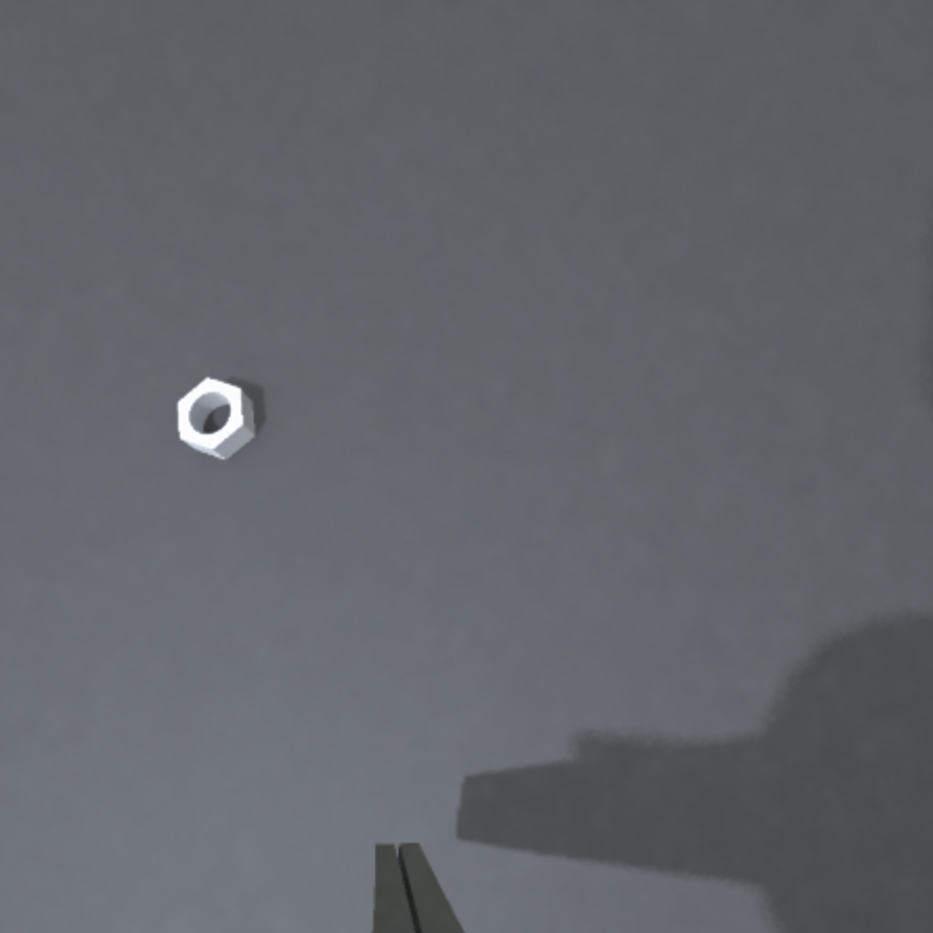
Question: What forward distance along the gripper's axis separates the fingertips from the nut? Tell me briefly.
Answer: 2 in.

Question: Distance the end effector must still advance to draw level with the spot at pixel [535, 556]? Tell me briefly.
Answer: Estimated 1 in.

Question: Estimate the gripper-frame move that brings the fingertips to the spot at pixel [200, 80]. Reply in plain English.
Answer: 2 in left, 6 in up and 3 in forward in the gripper frame.

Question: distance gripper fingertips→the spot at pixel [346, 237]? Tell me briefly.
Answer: About 5 in from the spot at pixel [346, 237].

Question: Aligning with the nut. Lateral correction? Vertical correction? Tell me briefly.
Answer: Move the gripper 1 in left and 3 in up.

